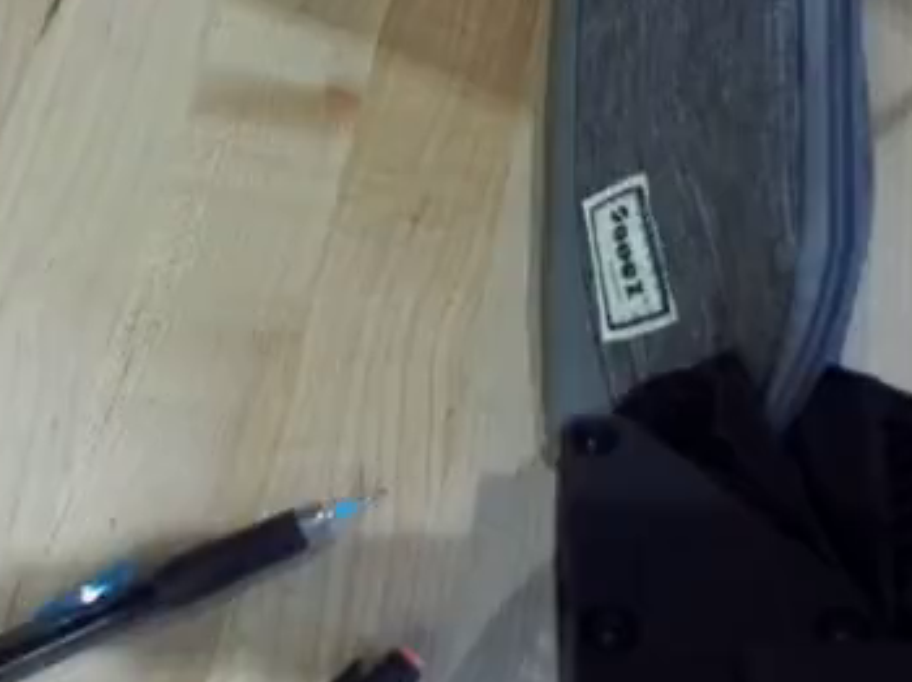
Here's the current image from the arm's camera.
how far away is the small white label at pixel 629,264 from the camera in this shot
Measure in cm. Close to 22.5cm.
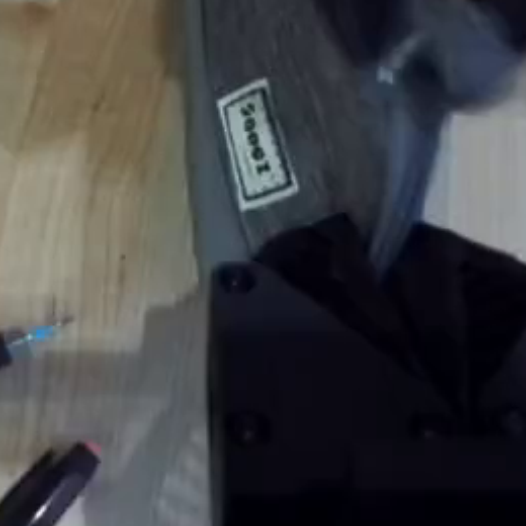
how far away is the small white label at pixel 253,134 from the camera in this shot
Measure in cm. Close to 20.9cm.
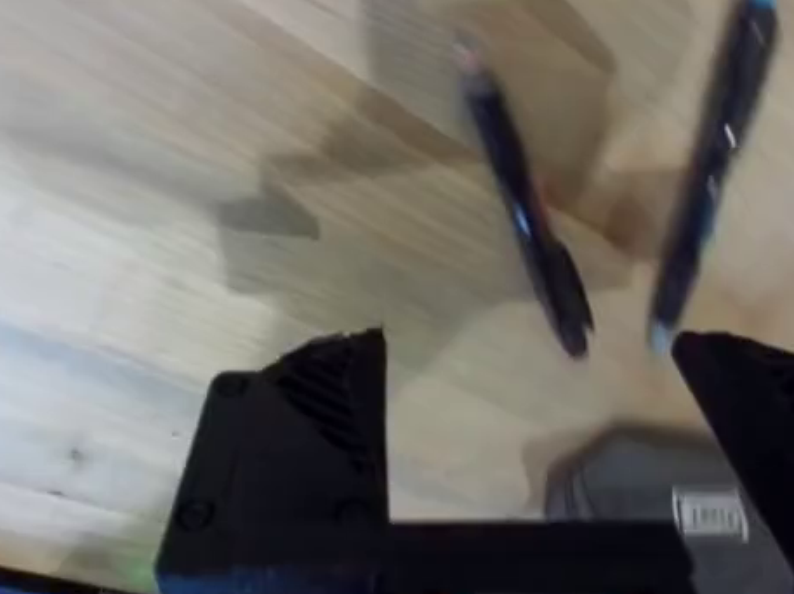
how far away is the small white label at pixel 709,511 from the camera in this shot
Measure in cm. Close to 29.6cm.
